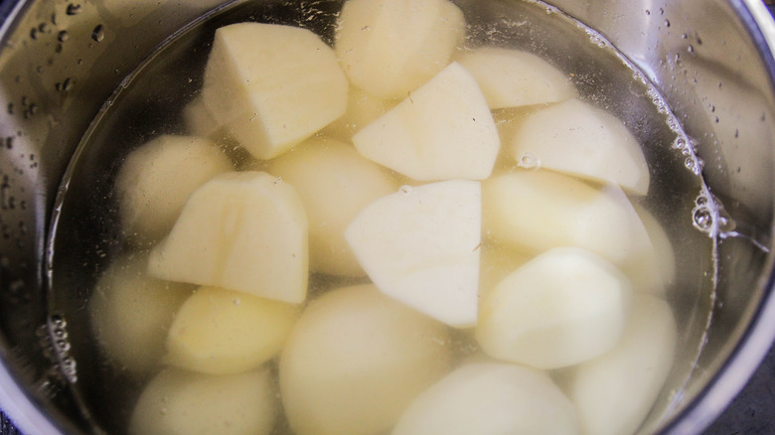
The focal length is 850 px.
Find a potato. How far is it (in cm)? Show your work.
Pixel: (561, 215)
Edge pixels: (482, 199), (647, 234)
Span in the image = √((647 − 482)² + (234 − 199)²) = 169 px
Actual span ≈ 5.8 cm
Distance = focal length × actual span ÷ span in the image = 850 × 5.8 ÷ 169 = 29.2 cm
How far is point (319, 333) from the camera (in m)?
0.275
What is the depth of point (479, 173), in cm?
29.5
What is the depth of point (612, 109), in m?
0.332
